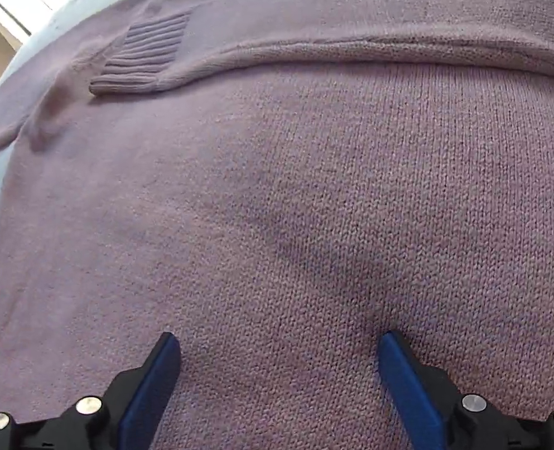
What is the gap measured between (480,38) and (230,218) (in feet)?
0.450

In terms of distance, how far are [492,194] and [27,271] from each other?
0.242 metres

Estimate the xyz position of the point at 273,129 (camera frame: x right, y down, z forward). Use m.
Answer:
(-0.001, -0.042, 0.146)

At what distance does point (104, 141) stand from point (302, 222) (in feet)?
0.487

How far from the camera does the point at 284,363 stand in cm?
10.5

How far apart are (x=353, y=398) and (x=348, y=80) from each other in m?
0.129

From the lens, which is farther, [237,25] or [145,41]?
[145,41]

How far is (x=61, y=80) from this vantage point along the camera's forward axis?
231mm

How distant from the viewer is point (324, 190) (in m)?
0.125

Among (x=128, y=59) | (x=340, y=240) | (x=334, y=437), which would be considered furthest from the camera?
(x=128, y=59)

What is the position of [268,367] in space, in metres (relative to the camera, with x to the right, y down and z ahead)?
(-0.003, 0.047, 0.106)

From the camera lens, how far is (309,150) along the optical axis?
134 mm

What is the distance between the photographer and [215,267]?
0.128 m

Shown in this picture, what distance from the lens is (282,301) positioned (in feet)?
0.374

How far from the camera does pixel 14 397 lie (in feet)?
0.442

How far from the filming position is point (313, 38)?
15.3 cm

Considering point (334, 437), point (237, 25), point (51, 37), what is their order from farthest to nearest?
point (51, 37) > point (237, 25) > point (334, 437)

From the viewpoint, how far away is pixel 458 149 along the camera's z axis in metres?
0.112

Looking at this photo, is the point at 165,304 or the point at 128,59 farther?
the point at 128,59

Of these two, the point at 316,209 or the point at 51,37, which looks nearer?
the point at 316,209

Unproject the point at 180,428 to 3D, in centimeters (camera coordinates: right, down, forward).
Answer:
(-3.6, 7.4, 10.6)

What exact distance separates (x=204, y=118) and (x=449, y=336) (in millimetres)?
147

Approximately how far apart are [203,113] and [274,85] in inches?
1.55
